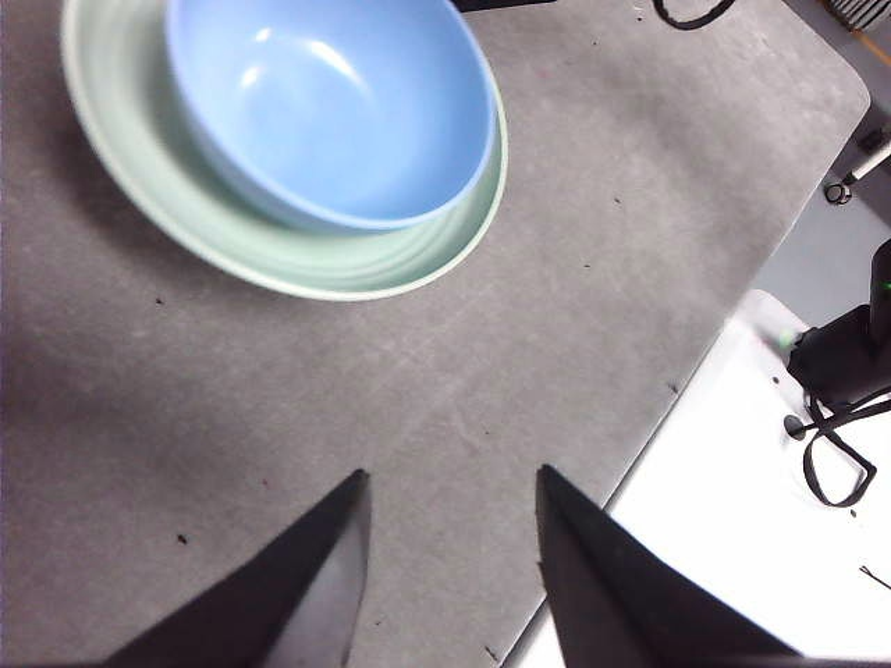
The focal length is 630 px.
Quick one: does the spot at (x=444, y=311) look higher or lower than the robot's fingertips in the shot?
higher
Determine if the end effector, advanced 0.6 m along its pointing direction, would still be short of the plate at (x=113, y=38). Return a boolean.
false
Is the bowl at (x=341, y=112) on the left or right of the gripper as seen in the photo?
left
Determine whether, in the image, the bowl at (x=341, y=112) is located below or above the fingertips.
above
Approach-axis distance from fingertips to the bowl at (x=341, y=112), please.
0.280 m
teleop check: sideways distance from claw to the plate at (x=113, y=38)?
left: 0.172 m
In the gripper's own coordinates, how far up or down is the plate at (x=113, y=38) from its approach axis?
up: 0.099 m
